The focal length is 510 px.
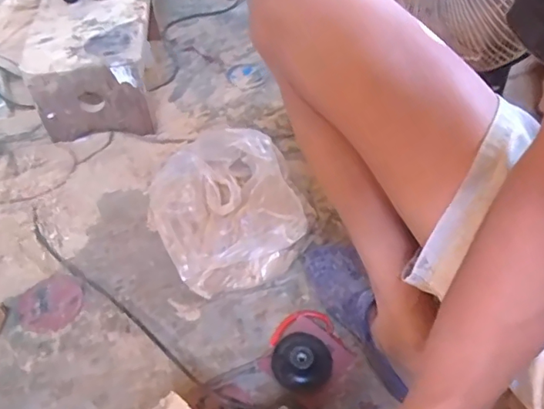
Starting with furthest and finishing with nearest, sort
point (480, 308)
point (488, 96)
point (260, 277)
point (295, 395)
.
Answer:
point (260, 277), point (295, 395), point (488, 96), point (480, 308)

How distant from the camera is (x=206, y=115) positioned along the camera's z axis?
1.120 m

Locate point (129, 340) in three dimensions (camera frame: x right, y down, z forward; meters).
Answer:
(-0.217, 0.206, 0.769)

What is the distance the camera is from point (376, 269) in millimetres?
569

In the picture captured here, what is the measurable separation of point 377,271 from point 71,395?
0.472m

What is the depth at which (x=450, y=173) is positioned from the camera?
1.497 ft

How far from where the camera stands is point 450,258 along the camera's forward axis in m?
0.481

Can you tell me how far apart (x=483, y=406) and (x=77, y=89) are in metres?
0.862

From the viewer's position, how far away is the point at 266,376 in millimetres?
719

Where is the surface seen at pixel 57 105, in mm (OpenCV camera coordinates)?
(-420, -194, 973)

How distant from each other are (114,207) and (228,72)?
476 millimetres

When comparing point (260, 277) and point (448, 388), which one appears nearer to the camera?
point (448, 388)

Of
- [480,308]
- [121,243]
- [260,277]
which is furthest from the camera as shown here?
[121,243]

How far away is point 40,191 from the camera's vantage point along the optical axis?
0.959 m

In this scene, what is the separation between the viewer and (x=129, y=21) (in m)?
1.021

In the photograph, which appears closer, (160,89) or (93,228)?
(93,228)

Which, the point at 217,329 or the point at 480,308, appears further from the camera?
the point at 217,329

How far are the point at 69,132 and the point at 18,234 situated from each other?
0.832 feet

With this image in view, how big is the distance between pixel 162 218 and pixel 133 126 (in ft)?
1.026

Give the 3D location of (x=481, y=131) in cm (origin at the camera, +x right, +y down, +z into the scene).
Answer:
(18.0, -6.3, 43.9)

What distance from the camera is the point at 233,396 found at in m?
0.714

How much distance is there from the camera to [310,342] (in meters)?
0.735

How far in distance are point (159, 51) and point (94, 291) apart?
0.689m
